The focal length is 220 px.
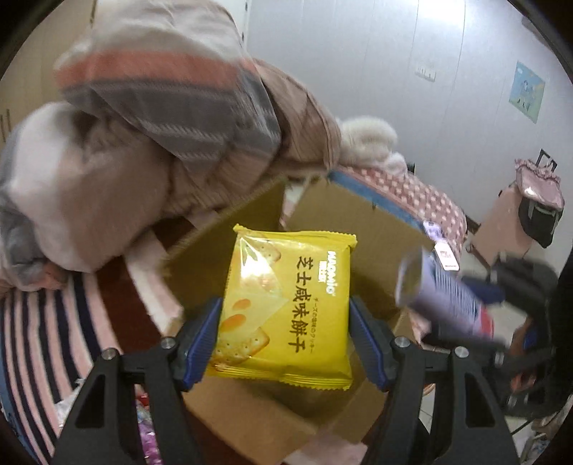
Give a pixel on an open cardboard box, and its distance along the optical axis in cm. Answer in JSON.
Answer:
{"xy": [357, 229], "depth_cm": 21.0}

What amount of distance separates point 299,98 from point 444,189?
5.625 ft

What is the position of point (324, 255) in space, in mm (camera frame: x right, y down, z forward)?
(22, 8, 119)

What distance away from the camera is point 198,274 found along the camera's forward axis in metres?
0.153

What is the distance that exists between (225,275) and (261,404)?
0.113 meters

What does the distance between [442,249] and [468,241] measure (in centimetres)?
133.3

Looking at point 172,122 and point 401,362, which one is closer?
point 401,362

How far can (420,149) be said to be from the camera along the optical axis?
1451 millimetres

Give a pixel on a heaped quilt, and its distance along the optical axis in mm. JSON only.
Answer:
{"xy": [161, 117], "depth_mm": 220}

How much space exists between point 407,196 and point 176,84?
59.2 centimetres

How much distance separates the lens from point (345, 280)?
0.114 metres

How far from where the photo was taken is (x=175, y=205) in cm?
38.0

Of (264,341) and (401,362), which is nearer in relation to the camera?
(401,362)

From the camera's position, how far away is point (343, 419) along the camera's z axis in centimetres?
12.5

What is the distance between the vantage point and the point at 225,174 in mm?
392

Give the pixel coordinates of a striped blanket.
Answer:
(43, 321)

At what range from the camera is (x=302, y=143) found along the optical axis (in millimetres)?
452

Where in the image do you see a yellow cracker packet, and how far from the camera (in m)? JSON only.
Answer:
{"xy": [287, 307], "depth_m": 0.108}

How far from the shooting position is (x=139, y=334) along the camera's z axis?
23.7 centimetres

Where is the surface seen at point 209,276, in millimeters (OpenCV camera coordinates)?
(-60, 28, 168)
